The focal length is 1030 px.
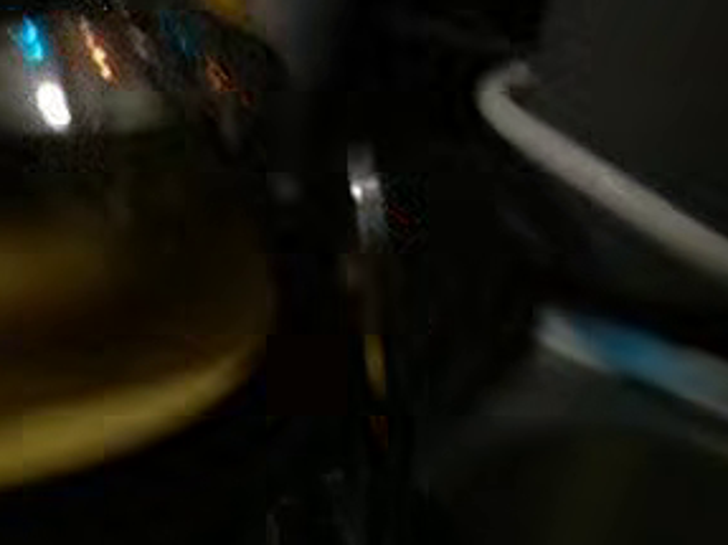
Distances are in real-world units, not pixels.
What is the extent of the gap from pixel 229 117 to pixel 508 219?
199 mm

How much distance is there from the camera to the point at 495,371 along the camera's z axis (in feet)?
1.184

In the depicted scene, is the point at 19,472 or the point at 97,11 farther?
the point at 97,11

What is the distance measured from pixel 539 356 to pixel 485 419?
0.046m

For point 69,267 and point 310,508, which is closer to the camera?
point 310,508

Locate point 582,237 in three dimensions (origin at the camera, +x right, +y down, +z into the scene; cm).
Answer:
(7.4, -1.2, 36.7)

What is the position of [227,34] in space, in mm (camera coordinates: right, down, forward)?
(-36, -62, 273)

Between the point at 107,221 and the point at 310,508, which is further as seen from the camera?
the point at 107,221

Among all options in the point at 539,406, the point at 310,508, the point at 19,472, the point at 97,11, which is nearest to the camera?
the point at 310,508

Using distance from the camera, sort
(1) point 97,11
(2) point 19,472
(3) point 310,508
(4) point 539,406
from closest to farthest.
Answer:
1. (3) point 310,508
2. (2) point 19,472
3. (1) point 97,11
4. (4) point 539,406

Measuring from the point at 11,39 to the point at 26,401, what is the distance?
11.2cm

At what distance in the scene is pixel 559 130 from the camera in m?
0.366

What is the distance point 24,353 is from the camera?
0.229m

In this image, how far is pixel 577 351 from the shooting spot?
1.257ft

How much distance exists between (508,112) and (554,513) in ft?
0.445

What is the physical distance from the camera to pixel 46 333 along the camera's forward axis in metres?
0.227

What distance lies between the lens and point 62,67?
271mm

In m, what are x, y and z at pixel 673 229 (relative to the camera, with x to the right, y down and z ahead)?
(0.091, -0.012, 0.321)

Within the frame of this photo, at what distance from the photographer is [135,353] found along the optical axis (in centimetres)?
23.7

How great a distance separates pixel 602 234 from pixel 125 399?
0.193 metres

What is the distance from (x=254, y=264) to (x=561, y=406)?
135 mm

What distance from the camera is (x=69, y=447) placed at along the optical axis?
0.199 meters

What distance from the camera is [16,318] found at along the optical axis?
218 millimetres
